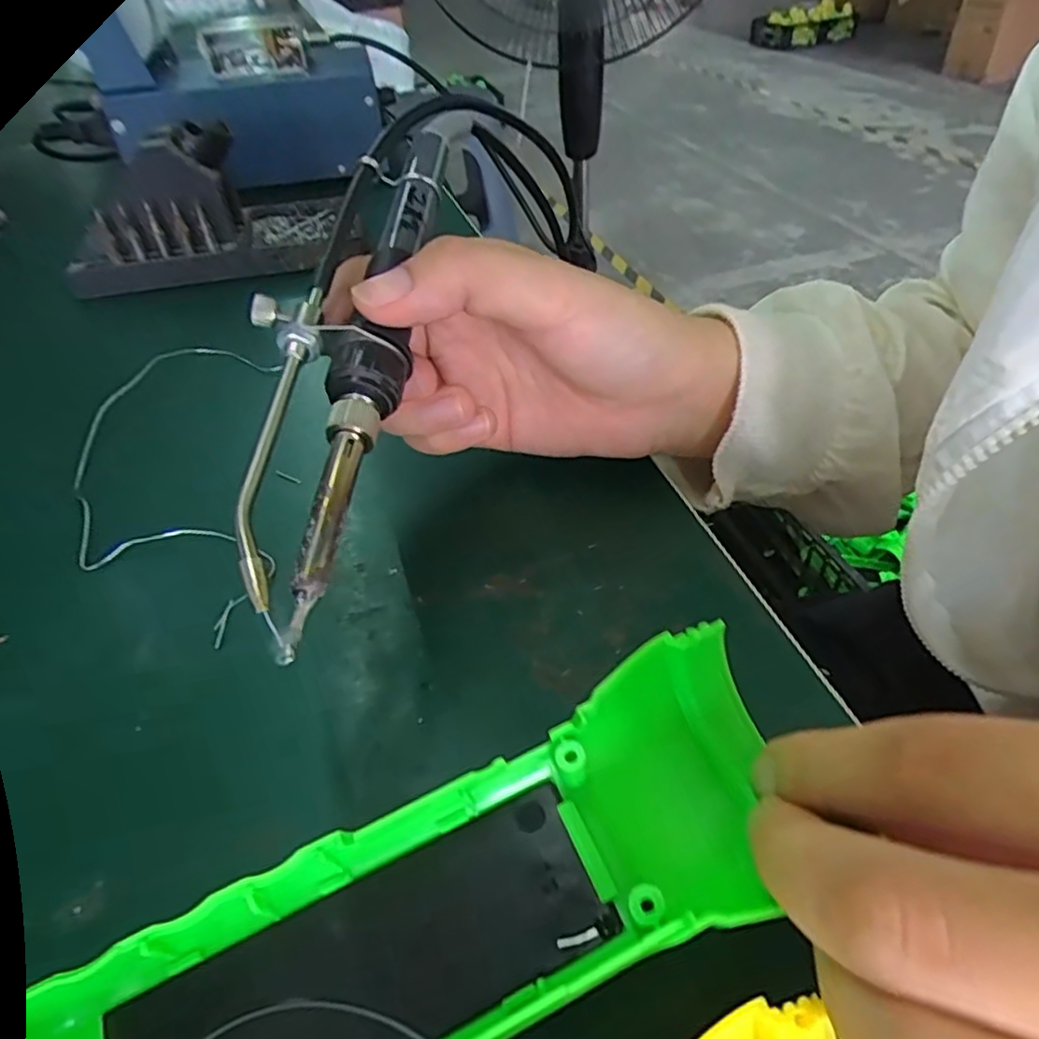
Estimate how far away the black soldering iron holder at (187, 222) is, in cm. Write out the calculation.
Edge pixels: (86, 225), (343, 190)
Actual span ≈ 14.8 cm
Span in pixels = √((343 - 86)² + (225 - 190)²) = 259 px
Focal length ≈ 680 px
Depth = focal length · actual span / span in pixels = 680 · 14.8 / 259 = 38.9 cm
